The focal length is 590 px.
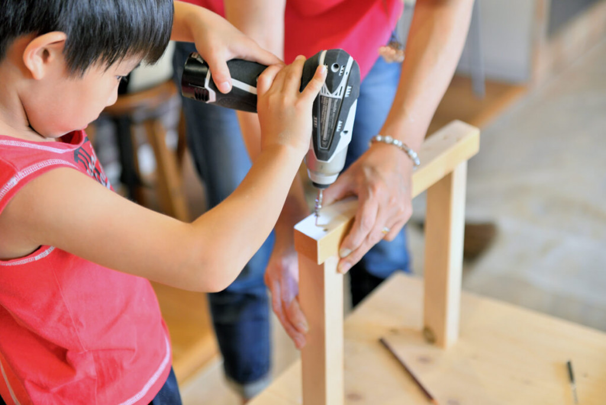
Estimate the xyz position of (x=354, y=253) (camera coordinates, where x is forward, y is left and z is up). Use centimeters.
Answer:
(77, -7, -7)

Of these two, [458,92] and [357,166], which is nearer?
[357,166]

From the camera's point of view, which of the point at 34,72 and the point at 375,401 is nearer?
the point at 34,72

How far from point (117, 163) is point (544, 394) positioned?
198cm

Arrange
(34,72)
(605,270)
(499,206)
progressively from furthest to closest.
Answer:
(499,206) > (605,270) > (34,72)

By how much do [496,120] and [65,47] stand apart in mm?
2718

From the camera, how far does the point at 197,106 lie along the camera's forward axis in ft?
3.67

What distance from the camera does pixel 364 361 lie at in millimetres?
1013

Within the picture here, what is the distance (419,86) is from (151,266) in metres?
0.54

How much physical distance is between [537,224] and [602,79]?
155cm

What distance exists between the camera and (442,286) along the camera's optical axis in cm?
101

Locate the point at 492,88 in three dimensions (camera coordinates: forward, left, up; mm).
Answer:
(3242, -1045, 629)

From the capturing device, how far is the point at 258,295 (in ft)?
4.20

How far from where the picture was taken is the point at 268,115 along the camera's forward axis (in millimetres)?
625

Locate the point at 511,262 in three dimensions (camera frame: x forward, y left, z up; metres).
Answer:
(2.00, -0.71, -0.21)

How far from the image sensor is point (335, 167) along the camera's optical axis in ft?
2.29

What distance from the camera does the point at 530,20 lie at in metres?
3.06

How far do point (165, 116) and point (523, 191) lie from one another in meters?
1.62

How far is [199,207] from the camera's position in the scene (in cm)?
240

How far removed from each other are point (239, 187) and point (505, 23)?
2.96 metres

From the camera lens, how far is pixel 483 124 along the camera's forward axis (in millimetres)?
2930

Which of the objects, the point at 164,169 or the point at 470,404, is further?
the point at 164,169

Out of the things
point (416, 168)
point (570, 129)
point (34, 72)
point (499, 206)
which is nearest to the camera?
point (34, 72)
